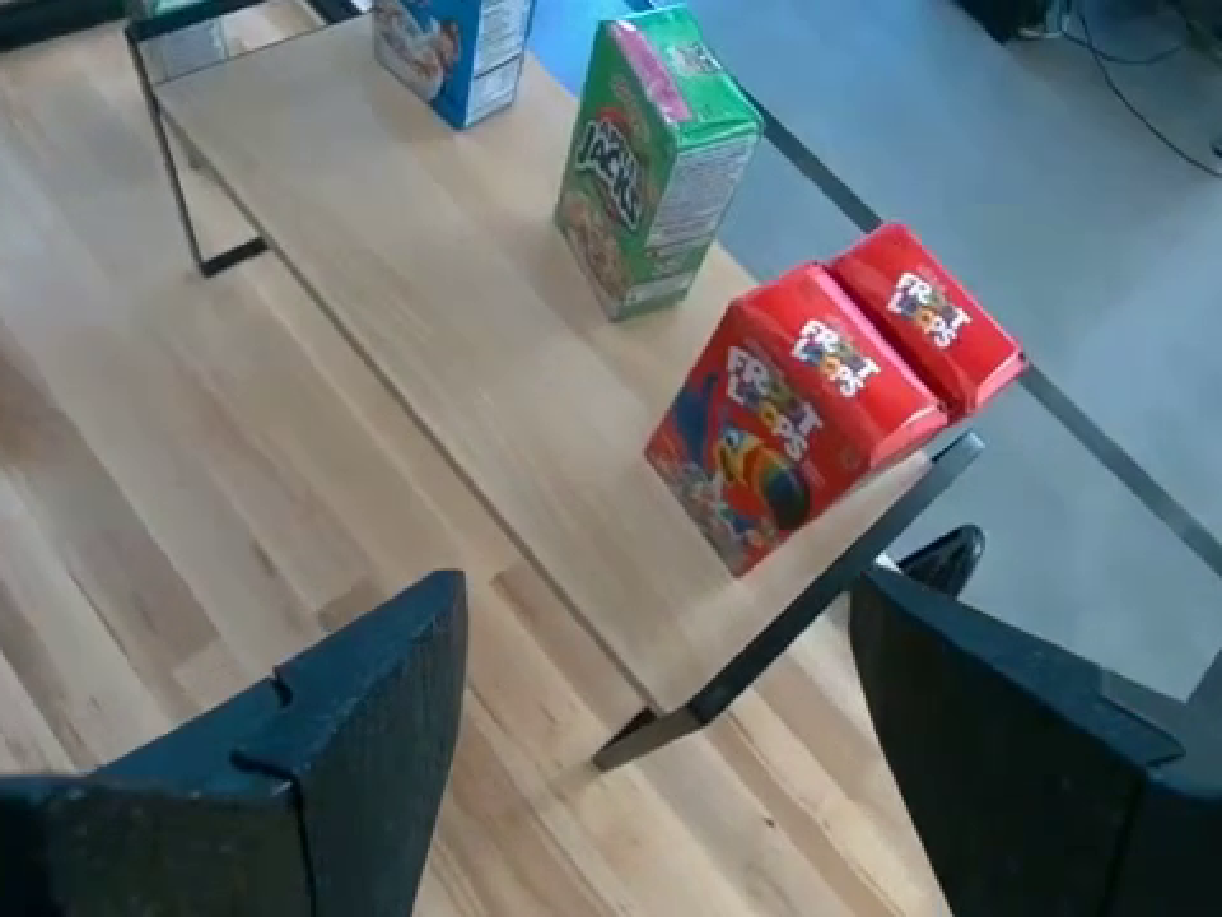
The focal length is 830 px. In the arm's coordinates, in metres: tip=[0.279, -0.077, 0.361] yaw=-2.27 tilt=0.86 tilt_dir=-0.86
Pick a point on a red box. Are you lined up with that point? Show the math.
Red box: pixel (805, 408)
Going straight down, the gripper lands at: (480, 818)
Error right in the image ~ 0.086 m
Error up in the image ~ 0.113 m
Image right, in the arm's axes = (cos(yaw), sin(yaw)) = (cos(-2.27), sin(-2.27)) = (-0.644, -0.765)
Image up, in the arm's axes = (-sin(yaw), cos(yaw)) = (0.765, -0.644)
Move = error right * image right + error up * image up = 0.086 * (-0.644, -0.765) + 0.113 * (0.765, -0.644) = (0.031, -0.139) m
Target = tip + move = (0.279, -0.077) + (0.031, -0.139) = (0.310, -0.216) m
Length of the move = sqrt(0.031**2 + (-0.139)**2) = 0.142 m
Lined up (within 0.02 m)? 0.142 >= 0.02, so no
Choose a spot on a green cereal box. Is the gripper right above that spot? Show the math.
Green cereal box: pixel (668, 126)
Going straight down, the gripper lands at: (480, 818)
Error right in the image ~ 0.039 m
Error up in the image ~ 0.224 m
Image right, in the arm's axes = (cos(yaw), sin(yaw)) = (cos(-2.27), sin(-2.27)) = (-0.644, -0.765)
Image up, in the arm's axes = (-sin(yaw), cos(yaw)) = (0.765, -0.644)
Move = error right * image right + error up * image up = 0.039 * (-0.644, -0.765) + 0.224 * (0.765, -0.644) = (0.146, -0.174) m
Target = tip + move = (0.279, -0.077) + (0.146, -0.174) = (0.425, -0.251) m
Length of the move = sqrt(0.146**2 + (-0.174)**2) = 0.227 m
Lined up (within 0.02 m)? 0.227 >= 0.02, so no
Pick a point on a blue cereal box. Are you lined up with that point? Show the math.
Blue cereal box: pixel (449, 39)
Going straight down, the gripper lands at: (480, 818)
Error right in the image ~ -0.052 m
Error up in the image ~ 0.340 m
Image right, in the arm's axes = (cos(yaw), sin(yaw)) = (cos(-2.27), sin(-2.27)) = (-0.644, -0.765)
Image up, in the arm's axes = (-sin(yaw), cos(yaw)) = (0.765, -0.644)
Move = error right * image right + error up * image up = -0.052 * (-0.644, -0.765) + 0.340 * (0.765, -0.644) = (0.294, -0.179) m
Target = tip + move = (0.279, -0.077) + (0.294, -0.179) = (0.573, -0.256) m
Length of the move = sqrt(0.294**2 + (-0.179)**2) = 0.344 m
Lined up (within 0.02 m)? 0.344 >= 0.02, so no
